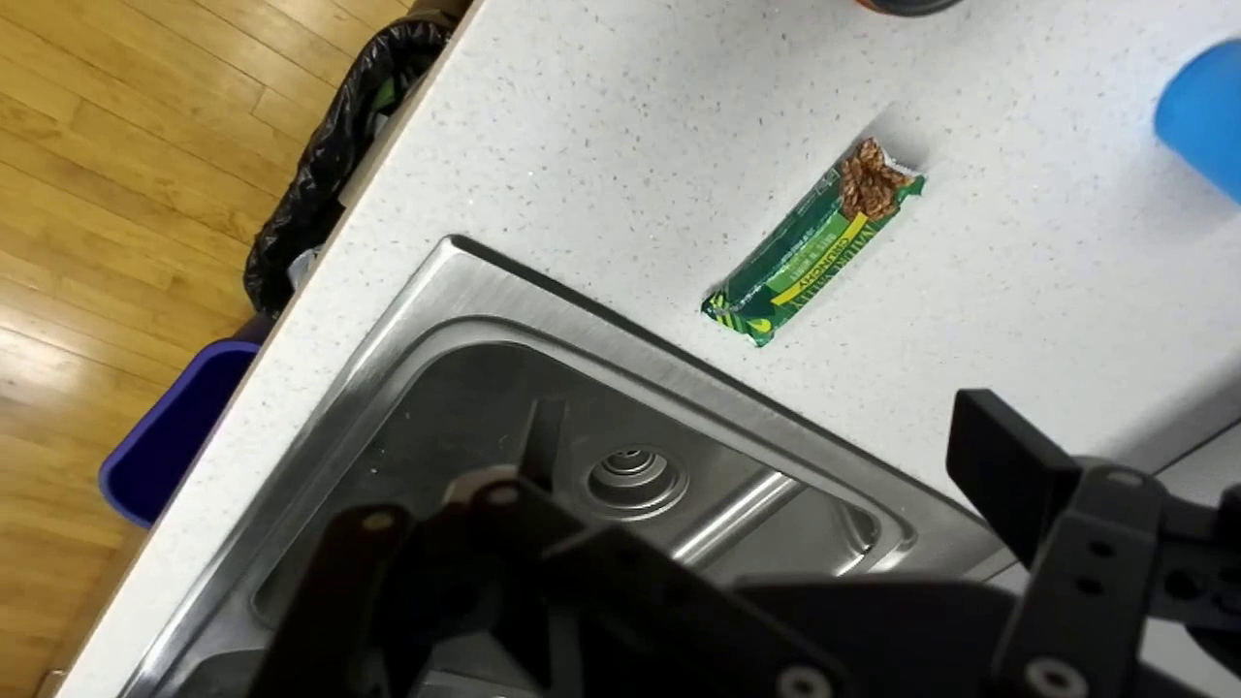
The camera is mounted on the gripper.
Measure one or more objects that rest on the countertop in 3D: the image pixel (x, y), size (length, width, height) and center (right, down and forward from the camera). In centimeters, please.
1. green granola bar: [816, 239], [12.5, 4.3, 2.7], [10.0, -5.7, 38.0] cm

